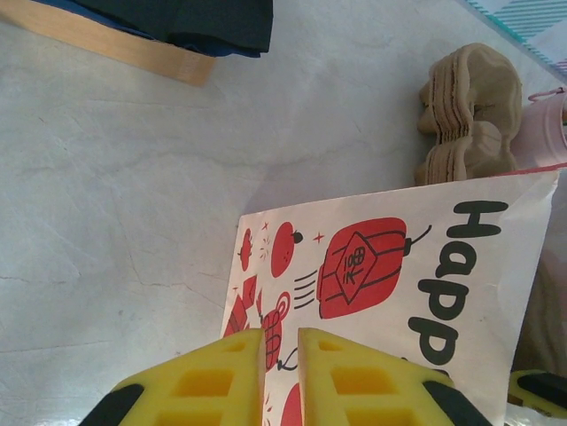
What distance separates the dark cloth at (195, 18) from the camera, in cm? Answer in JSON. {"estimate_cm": 26.9}
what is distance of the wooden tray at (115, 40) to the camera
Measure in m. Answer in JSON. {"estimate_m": 0.267}
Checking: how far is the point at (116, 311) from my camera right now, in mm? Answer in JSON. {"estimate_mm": 285}
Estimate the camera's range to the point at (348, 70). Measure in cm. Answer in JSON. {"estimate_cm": 40.7}
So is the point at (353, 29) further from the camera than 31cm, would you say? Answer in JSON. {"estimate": true}
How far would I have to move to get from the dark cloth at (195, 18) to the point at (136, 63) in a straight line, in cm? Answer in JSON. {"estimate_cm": 6.9}
